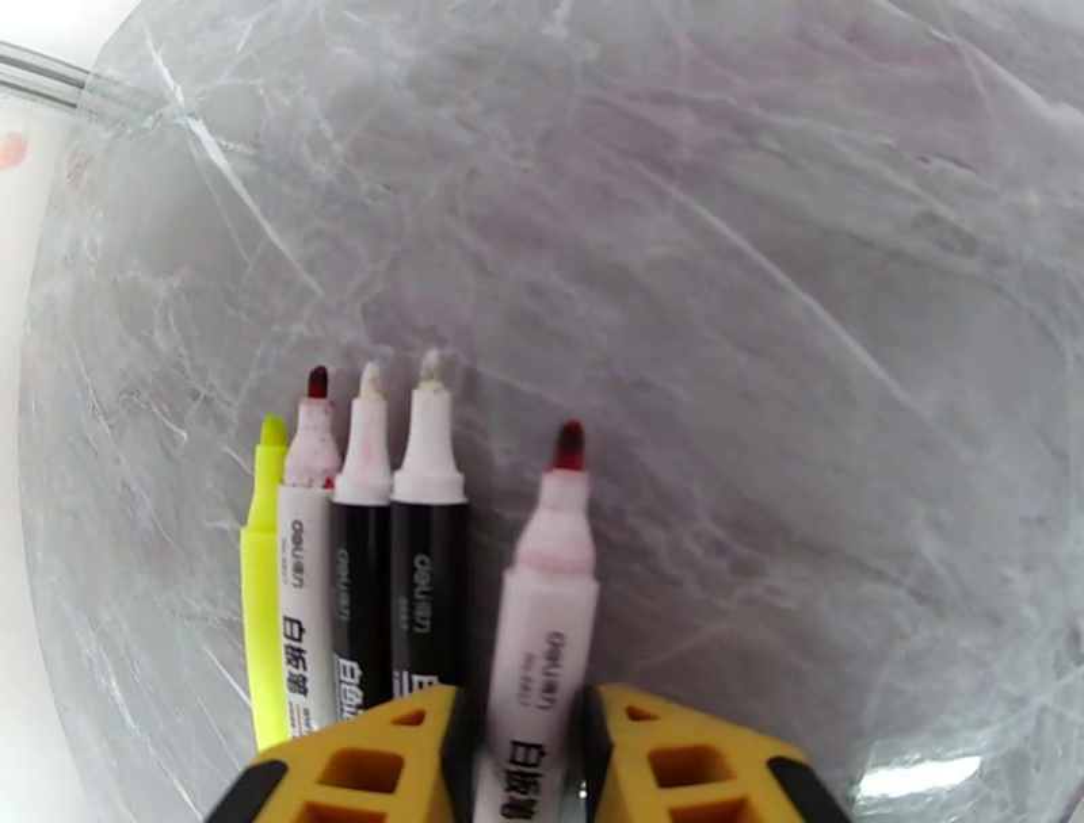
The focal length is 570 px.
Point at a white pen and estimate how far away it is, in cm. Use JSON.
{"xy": [550, 586], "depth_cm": 8.5}
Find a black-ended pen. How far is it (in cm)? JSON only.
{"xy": [427, 483], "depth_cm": 9.7}
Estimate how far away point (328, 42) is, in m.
0.13
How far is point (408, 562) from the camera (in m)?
0.10
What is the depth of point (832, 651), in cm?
7.8
